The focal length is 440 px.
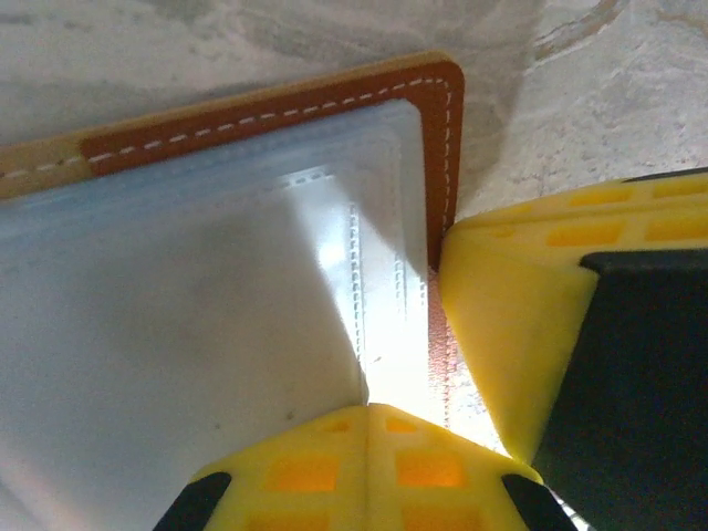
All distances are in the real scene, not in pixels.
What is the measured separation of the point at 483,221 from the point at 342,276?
2.9 centimetres

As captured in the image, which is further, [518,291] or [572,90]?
[572,90]

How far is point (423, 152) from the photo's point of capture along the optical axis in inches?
2.90

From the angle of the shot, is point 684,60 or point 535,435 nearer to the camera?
point 535,435

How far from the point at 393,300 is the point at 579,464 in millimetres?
40

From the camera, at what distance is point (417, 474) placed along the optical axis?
0.07 metres

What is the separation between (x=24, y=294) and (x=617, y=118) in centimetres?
11.9

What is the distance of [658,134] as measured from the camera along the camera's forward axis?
0.11 metres

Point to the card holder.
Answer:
(221, 288)

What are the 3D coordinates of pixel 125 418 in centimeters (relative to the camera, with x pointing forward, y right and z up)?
(6.4, -3.5, -2.3)

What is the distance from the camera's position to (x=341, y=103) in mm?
64

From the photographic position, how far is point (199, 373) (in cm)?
6.8

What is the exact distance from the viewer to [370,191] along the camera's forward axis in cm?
6.9

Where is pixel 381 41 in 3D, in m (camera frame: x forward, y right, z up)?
(0.066, 0.003, 0.034)

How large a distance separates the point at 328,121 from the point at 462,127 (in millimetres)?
31

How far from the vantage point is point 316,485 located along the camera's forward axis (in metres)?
0.07

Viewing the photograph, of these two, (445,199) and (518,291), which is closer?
(518,291)

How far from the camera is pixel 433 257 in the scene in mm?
87
